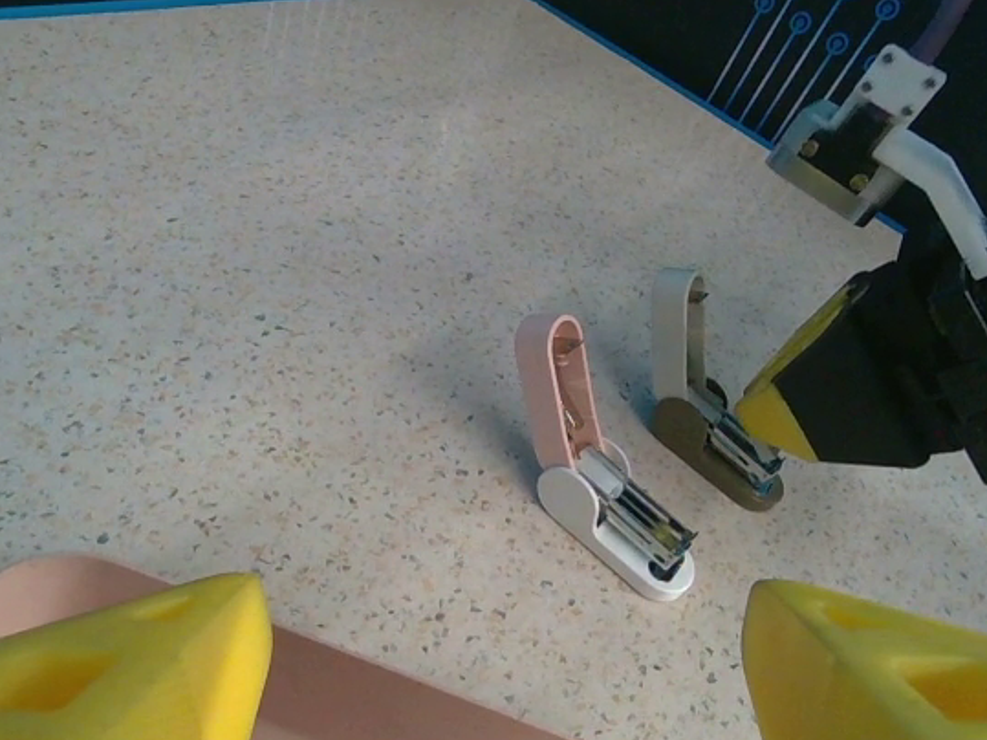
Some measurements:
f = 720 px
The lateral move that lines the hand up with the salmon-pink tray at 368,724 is 36 mm to the left.
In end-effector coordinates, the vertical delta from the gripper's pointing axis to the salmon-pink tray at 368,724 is 102 mm down.
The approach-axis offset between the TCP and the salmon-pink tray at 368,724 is 57 mm.
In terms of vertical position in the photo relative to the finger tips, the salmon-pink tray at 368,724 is further down.
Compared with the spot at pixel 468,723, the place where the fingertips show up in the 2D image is higher.
